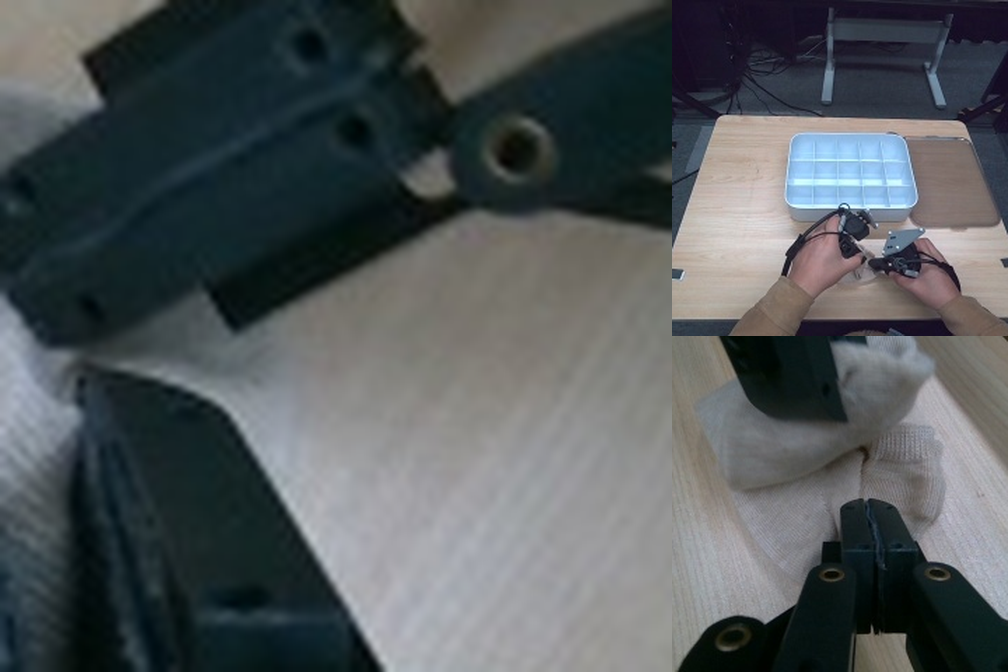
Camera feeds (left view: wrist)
distance camera pixel column 557, row 458
[mm] Answer: 182 mm
how far away is pixel column 95, row 515 from the camera in this shot
[mm] Answer: 101 mm
How far away does pixel column 248, row 353 sit from the point where this was shot (mm)? Answer: 165 mm
